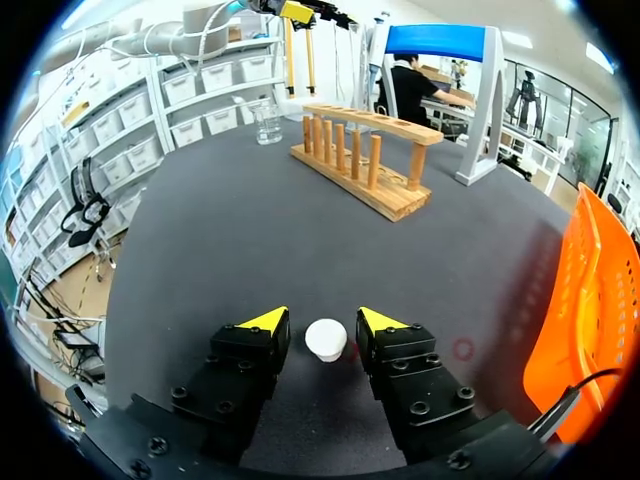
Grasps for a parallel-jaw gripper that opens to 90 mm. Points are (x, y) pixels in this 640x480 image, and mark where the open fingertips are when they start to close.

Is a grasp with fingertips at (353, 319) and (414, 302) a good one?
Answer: No

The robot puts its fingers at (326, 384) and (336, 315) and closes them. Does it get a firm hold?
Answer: Yes

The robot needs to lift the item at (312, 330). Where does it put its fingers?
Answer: [[291, 352], [363, 341]]

